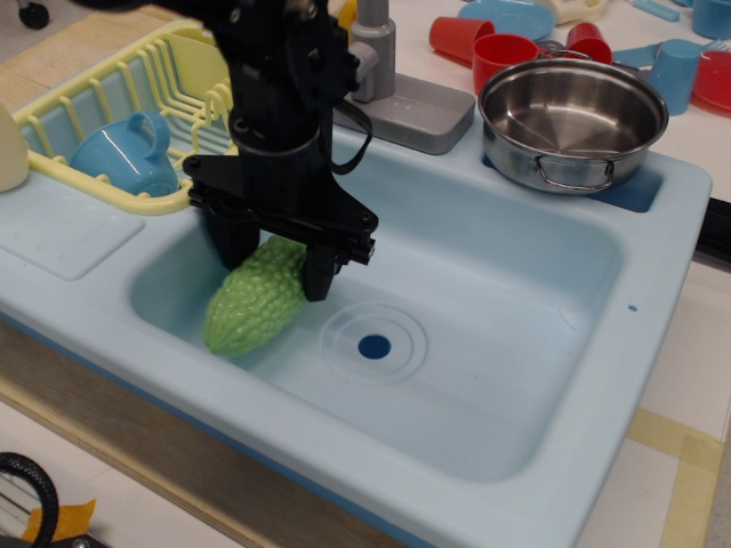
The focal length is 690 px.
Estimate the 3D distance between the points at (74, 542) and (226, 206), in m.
0.169
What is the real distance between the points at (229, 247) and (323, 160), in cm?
7.0
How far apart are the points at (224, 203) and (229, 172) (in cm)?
1.8
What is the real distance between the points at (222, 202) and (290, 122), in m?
0.078
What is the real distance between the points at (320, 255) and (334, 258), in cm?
0.7
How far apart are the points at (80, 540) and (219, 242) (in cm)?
16.1
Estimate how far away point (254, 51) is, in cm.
27.4
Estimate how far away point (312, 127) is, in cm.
30.0
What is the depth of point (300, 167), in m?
0.315
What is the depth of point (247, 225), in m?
0.381
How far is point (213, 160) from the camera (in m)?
0.347
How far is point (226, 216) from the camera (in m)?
0.350
